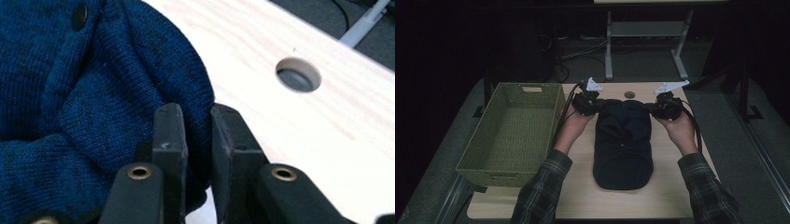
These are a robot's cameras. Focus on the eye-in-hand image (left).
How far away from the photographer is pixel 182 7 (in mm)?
366

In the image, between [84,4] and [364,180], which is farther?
[364,180]

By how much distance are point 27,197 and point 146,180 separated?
0.05m

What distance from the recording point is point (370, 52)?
4.758ft

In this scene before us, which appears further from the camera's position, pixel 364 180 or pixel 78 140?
pixel 364 180

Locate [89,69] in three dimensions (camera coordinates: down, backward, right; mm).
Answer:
(-16, -109, -42)

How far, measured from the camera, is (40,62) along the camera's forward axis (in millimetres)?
107

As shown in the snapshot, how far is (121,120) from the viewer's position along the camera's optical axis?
3.83 inches

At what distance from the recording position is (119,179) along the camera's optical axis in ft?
0.21

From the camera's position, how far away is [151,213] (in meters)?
0.06

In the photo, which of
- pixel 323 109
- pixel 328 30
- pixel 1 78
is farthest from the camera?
pixel 328 30

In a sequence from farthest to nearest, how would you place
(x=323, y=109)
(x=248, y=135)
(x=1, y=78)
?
(x=323, y=109) > (x=1, y=78) > (x=248, y=135)

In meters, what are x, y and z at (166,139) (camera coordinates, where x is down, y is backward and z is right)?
(0.007, -0.077, -0.009)

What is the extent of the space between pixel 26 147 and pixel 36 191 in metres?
0.01

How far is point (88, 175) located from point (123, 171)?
3.3 cm

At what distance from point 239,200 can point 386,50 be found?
1.68 m

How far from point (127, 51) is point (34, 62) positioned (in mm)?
40

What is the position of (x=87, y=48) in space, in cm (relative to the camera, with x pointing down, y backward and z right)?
(-2.4, -10.7, -4.3)

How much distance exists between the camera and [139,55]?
10.2cm

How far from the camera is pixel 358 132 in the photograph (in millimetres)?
301

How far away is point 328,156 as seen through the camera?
281 millimetres

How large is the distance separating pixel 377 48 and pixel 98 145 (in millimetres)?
1668

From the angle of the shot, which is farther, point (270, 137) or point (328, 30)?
point (328, 30)
